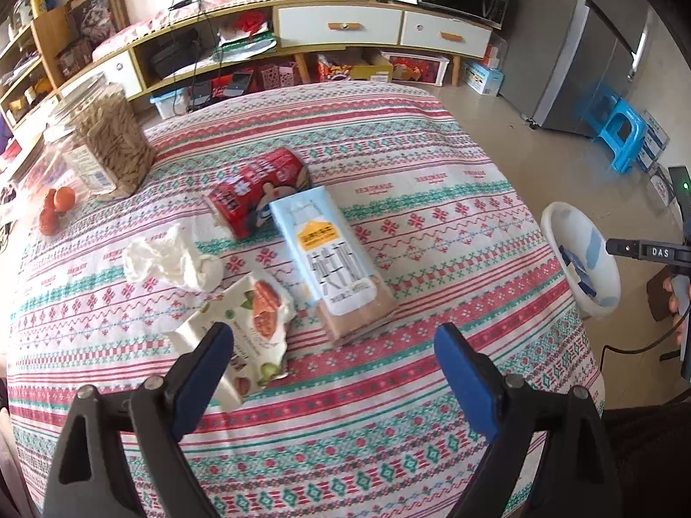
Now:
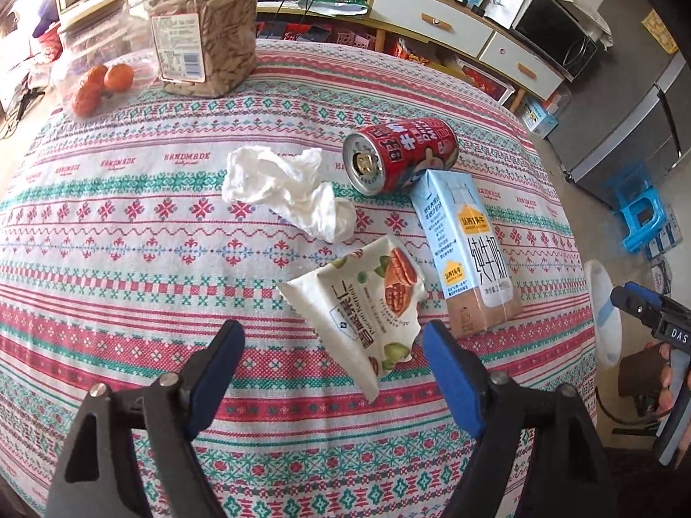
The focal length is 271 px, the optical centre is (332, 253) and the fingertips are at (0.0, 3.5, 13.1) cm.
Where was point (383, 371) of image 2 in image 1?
[258, 388]
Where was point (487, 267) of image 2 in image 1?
[333, 275]
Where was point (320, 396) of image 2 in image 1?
[219, 412]
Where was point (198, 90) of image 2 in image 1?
[116, 194]
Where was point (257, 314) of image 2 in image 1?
[167, 357]
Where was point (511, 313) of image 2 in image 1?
[374, 315]
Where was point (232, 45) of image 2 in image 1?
[125, 151]
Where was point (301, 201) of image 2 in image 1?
[174, 269]
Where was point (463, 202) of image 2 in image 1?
[307, 220]
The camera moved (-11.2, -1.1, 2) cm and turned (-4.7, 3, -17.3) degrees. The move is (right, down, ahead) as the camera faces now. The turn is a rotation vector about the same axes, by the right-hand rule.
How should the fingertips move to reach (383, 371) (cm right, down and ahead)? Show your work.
Match in image 1: (258, 388)
Lens distortion: too large to triangulate
Estimated depth ≈ 14.8 cm
Right of the camera ≈ 3.0 cm
Down from the camera ≈ 7.0 cm
From the fingertips = (right, down, depth) − fingertips = (3.0, 7.0, 14.8) − (0.0, 3.5, 13.1) = (3.0, 3.5, 1.7) cm
Between the fingers? no
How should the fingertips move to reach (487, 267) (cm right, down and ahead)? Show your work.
Match in image 1: (333, 275)
Lens distortion: too large to triangulate
Estimated depth ≈ 15.6 cm
Right of the camera ≈ 10.1 cm
Down from the camera ≈ 0.9 cm
From the fingertips = (right, down, depth) − fingertips = (10.1, 0.9, 15.6) − (0.0, 3.5, 13.1) = (10.1, -2.6, 2.5) cm
Between the fingers? no
